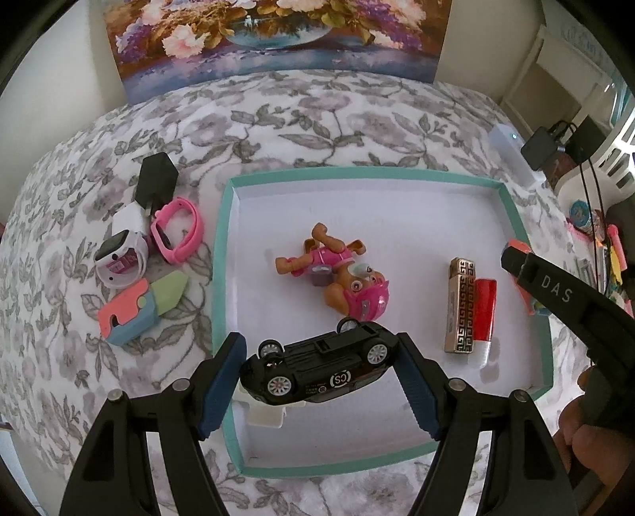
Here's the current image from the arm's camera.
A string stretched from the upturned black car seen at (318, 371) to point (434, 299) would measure 13.9 cm.
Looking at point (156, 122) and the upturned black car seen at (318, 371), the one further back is point (156, 122).
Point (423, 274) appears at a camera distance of 19.6 cm.
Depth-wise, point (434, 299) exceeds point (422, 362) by 10.7 cm.
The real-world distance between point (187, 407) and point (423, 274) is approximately 19.4 cm.
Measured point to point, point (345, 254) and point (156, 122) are 36.4 cm apart.
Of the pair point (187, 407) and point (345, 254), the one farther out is point (345, 254).
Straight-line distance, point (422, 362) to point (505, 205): 24.3 cm.
